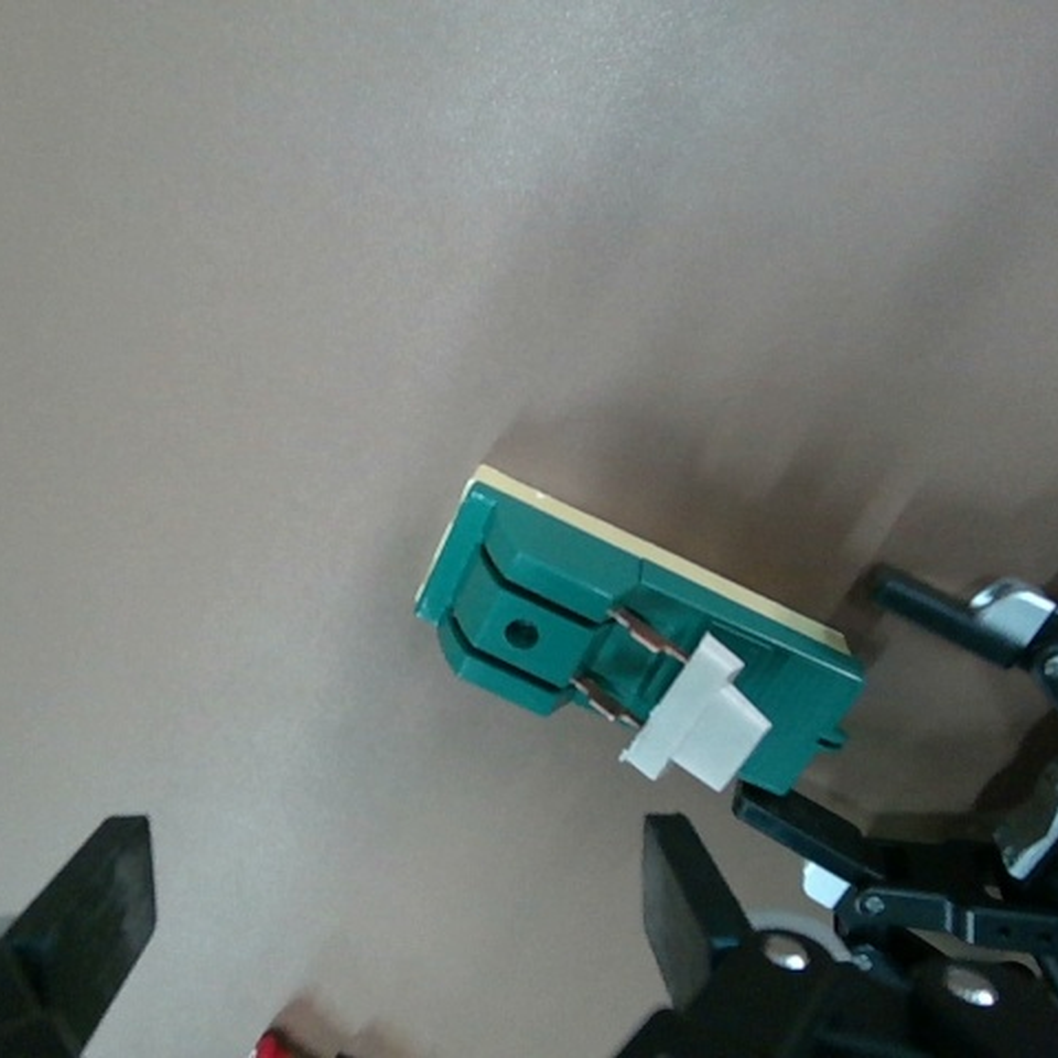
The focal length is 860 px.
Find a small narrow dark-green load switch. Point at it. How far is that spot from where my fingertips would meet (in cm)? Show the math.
Where the fingertips would meet: pixel (394, 842), depth ≈ 16.4 cm
Small narrow dark-green load switch: pixel (556, 607), depth ≈ 21.6 cm
Ahead = object depth - fingertip depth = 21.6 - 16.4 = 5.2 cm
Right of the fingertips ≈ 3.7 cm
Down from the fingertips ≈ -4.1 cm
Straight-line distance = sqrt(ahead^2 + right^2 + down^2) = sqrt(5.2^2 + 3.7^2 + (-4.1)^2) = 7.6 cm
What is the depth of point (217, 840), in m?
0.32
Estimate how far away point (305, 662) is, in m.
0.28
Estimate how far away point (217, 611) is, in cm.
28.6
